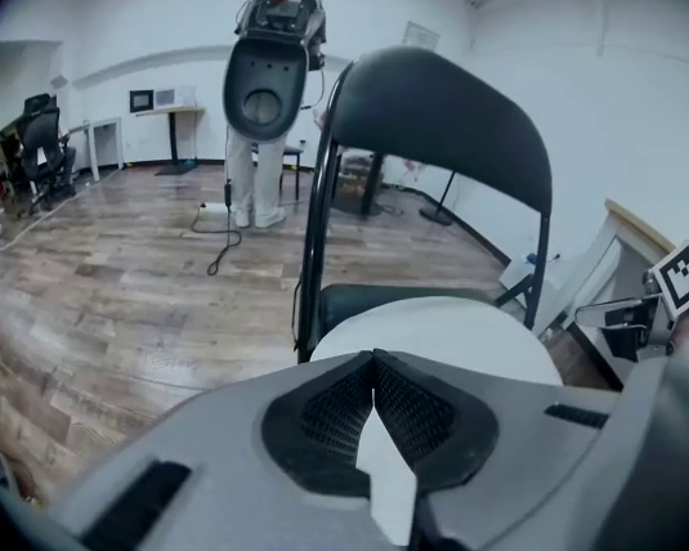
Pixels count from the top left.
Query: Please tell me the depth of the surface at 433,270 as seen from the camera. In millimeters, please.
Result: ~1123 mm
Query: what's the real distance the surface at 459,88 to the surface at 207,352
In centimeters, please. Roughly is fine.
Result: ~87 cm
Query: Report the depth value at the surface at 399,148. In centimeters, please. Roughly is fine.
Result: ~19 cm
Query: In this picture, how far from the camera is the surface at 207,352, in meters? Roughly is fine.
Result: ~0.55 m
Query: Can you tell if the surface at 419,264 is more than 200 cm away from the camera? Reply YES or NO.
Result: NO
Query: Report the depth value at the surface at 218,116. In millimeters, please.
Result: ~1680 mm
